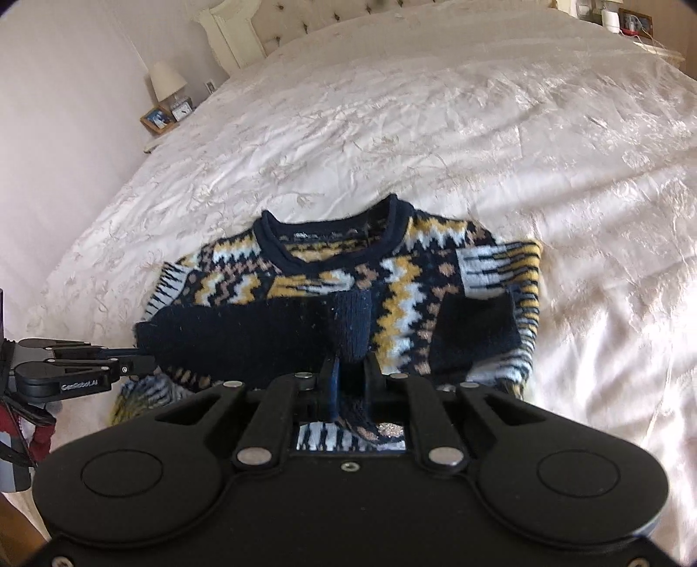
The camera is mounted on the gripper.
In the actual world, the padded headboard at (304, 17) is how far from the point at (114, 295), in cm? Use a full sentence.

The estimated distance from the point at (114, 295) to the padded headboard at (304, 17) is 153.9 cm.

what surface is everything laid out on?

A bed with a shiny cream or white embroidered cover.

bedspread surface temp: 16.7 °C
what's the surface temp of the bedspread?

The bedspread's surface temp is 16.7 °C.

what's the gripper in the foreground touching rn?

Its fingertips are at the patterned knit sweater, around the dark folded part in the middle.

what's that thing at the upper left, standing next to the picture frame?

It's a small table lamp with a pale shade.

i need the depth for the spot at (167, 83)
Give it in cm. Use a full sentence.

The range from the camera to the spot at (167, 83) is 140.1 cm.

